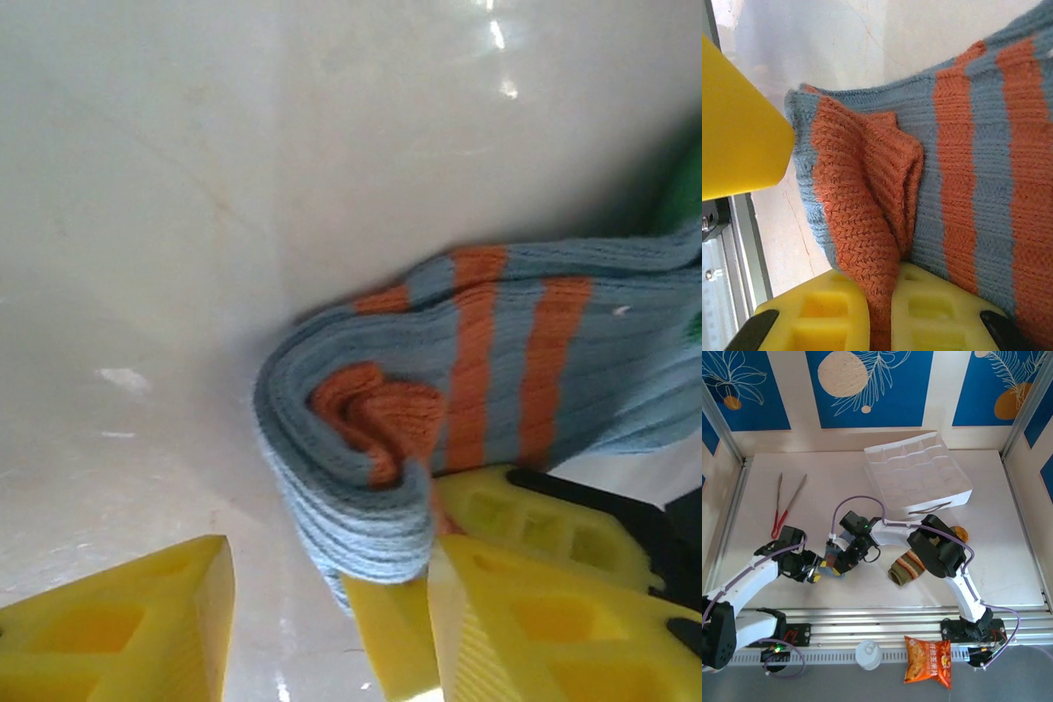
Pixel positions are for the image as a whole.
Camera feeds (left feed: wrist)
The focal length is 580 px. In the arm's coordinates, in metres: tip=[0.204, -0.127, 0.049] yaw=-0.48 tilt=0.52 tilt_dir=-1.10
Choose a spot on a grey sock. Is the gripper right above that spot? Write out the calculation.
Grey sock: at (540, 366)
Going straight down, the gripper lands at: (304, 513)
Offset right in the image: about 0.061 m
Offset up in the image: about 0.000 m
Image right, in the arm's axes = (cos(yaw), sin(yaw)) = (cos(-0.48), sin(-0.48)) = (0.887, -0.462)
Image up, in the arm's axes = (-sin(yaw), cos(yaw)) = (0.462, 0.887)
Move = offset right * image right + offset up * image up = 0.061 * (0.887, -0.462) + 0.000 * (0.462, 0.887) = (0.054, -0.028) m
New position = tip + move = (0.204, -0.127) + (0.054, -0.028) = (0.258, -0.155) m
Length of the move = sqrt(0.054^2 + (-0.028)^2) = 0.061 m
Lined up (within 0.02 m)? 0.061 >= 0.02, so no
